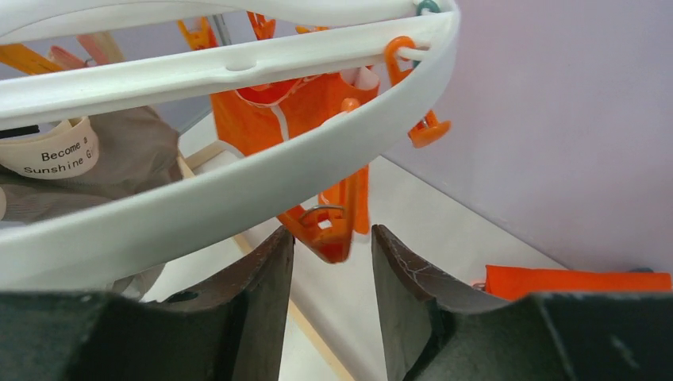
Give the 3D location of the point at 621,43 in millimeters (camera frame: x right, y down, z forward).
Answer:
(262, -136, 312)

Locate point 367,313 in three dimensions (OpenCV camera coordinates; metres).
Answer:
(0.052, 0.190, 0.536)

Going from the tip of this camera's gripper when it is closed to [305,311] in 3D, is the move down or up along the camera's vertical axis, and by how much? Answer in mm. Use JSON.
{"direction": "down", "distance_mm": 173}

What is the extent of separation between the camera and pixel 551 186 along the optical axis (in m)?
0.47

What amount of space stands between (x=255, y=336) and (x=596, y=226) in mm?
540

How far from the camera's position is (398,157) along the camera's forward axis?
2.157 feet

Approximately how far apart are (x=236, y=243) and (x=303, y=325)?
0.19m

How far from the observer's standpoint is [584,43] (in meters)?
0.33

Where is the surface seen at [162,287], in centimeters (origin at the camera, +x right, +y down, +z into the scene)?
(-28.9, 16.1, 57.1)

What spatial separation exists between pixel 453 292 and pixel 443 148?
1.690ft

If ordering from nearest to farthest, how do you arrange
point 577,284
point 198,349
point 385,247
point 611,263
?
point 198,349, point 385,247, point 577,284, point 611,263

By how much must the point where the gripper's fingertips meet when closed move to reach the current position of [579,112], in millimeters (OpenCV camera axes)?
(273, -105, 227)

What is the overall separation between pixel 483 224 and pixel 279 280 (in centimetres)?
57.1

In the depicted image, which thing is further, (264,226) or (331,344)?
(264,226)

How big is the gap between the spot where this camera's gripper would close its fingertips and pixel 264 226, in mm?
488

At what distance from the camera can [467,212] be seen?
0.62m

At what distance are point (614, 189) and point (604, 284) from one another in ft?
0.40

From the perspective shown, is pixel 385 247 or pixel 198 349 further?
pixel 385 247

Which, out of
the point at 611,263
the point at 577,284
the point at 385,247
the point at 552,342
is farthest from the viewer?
the point at 611,263

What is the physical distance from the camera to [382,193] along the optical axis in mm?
643

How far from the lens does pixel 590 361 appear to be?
3.0cm

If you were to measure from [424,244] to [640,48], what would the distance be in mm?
379

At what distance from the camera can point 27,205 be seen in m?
0.20

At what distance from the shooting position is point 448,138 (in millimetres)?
539

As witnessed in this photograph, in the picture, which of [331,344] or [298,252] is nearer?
[331,344]

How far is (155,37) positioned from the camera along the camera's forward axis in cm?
65.5

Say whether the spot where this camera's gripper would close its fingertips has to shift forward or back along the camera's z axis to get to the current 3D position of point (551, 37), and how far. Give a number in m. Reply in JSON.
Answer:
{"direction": "forward", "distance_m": 0.197}
